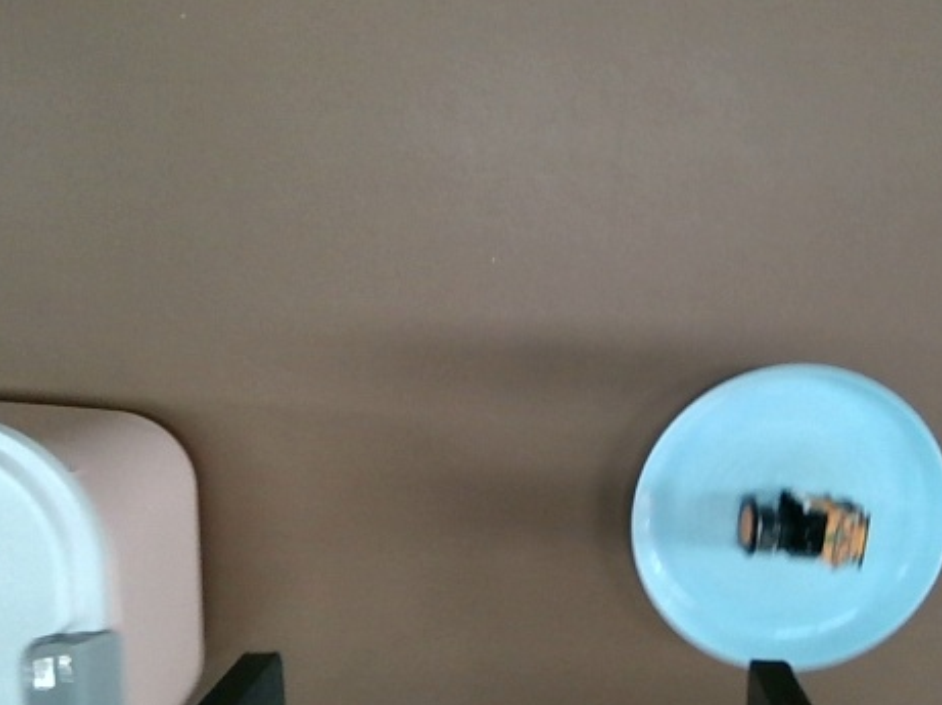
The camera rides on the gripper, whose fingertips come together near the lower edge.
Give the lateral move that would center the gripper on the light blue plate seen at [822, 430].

6.2 in to the right.

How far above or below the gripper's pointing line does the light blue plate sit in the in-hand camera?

0.1 in up.

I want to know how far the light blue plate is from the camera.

18.1 in.

